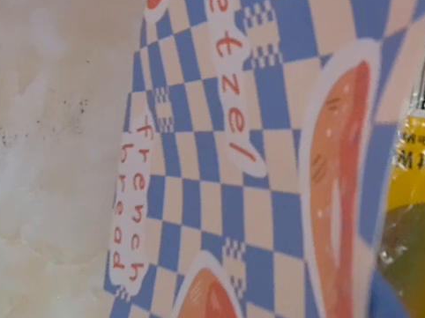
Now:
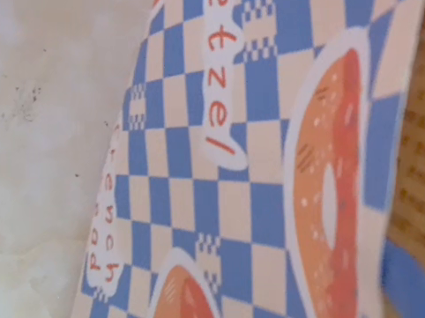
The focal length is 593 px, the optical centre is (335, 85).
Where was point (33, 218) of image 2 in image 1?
[89, 228]
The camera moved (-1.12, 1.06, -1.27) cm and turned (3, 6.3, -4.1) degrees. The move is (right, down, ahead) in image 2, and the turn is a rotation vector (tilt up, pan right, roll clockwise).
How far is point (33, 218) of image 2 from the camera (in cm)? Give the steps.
Match in image 1: (89, 228)
Lens distortion: small, but non-square pixels can throw off triangulation
Estimated depth ≈ 28.4 cm
